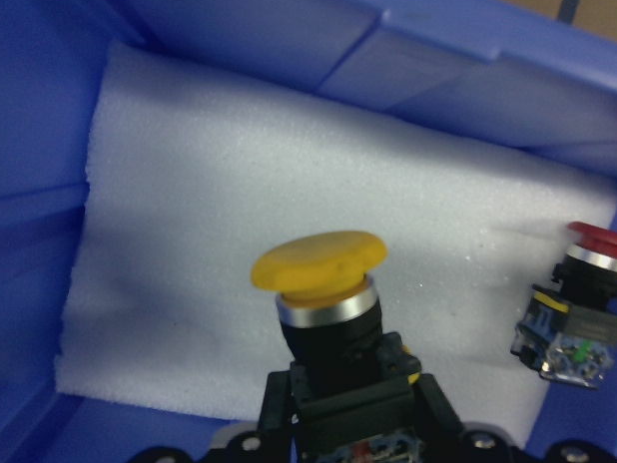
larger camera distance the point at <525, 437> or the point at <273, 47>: The point at <525, 437>
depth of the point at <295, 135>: 21.8 centimeters
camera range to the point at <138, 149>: 21.2 centimeters
